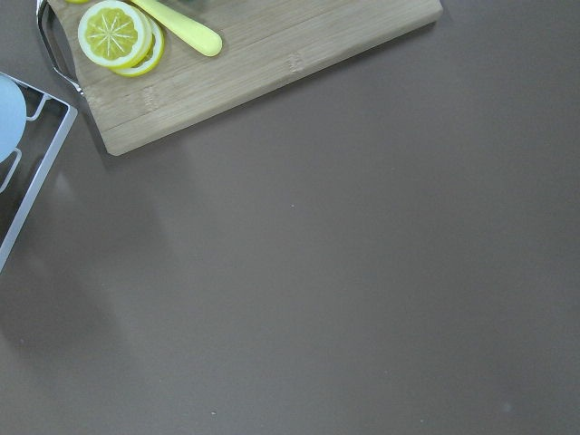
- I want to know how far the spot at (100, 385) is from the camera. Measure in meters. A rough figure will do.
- Depth: 0.38 m.
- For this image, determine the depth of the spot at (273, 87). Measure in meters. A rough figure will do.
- 0.38 m from the camera.
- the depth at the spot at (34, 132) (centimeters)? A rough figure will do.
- Depth: 39 cm.
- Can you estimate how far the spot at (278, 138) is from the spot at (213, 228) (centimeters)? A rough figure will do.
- Just about 10 cm.
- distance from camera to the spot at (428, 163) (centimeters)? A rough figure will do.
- Its depth is about 39 cm.
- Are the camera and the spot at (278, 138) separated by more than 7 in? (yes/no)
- yes
